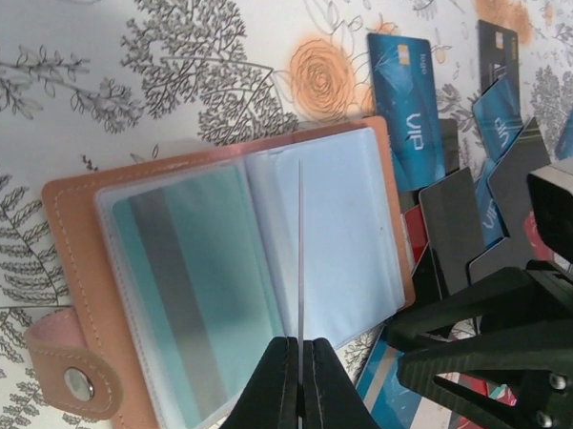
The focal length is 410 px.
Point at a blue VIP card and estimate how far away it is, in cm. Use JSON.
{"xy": [486, 206], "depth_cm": 28.2}
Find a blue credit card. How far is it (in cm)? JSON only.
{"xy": [399, 53], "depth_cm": 22.9}
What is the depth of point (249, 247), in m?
0.164
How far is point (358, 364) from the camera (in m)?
0.216
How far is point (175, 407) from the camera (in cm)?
14.7
